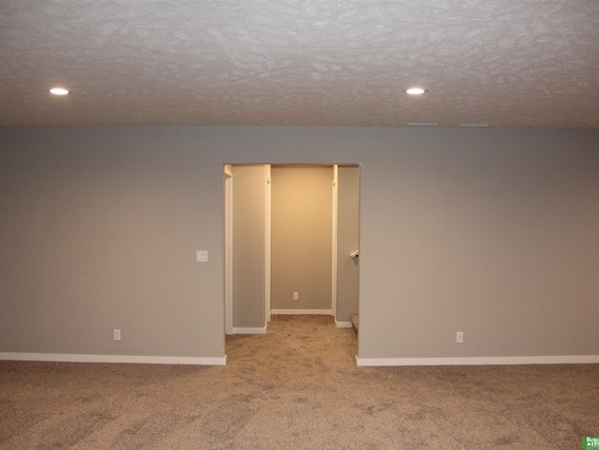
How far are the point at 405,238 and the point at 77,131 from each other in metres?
3.53

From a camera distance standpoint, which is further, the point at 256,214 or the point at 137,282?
the point at 256,214

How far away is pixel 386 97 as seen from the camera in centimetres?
352

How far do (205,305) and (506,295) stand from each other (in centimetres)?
307

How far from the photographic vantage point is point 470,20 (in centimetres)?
215

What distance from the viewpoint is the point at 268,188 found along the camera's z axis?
6.80m

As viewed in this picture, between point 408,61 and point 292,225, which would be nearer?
point 408,61

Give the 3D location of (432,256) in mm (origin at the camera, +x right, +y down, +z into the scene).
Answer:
(1347, 321, 4815)

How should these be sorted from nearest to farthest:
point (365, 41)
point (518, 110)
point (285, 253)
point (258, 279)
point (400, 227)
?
1. point (365, 41)
2. point (518, 110)
3. point (400, 227)
4. point (258, 279)
5. point (285, 253)

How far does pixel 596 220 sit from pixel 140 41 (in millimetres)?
4687

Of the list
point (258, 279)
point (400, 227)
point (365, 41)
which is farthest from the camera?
point (258, 279)

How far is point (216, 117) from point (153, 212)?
1237 mm

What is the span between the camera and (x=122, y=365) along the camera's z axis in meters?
4.75

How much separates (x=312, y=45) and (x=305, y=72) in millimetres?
456

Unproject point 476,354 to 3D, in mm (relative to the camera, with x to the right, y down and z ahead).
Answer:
(1804, 1321, 4839)

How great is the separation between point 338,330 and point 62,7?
5.12 m

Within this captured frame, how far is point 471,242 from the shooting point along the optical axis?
4826mm

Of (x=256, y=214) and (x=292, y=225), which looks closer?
(x=256, y=214)

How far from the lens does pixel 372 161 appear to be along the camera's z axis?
4783mm

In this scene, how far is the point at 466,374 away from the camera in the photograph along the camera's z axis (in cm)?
454

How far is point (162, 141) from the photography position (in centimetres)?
479

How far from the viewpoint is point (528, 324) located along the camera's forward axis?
486 cm

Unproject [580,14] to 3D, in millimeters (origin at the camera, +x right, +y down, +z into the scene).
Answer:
(1225, -918, 2070)
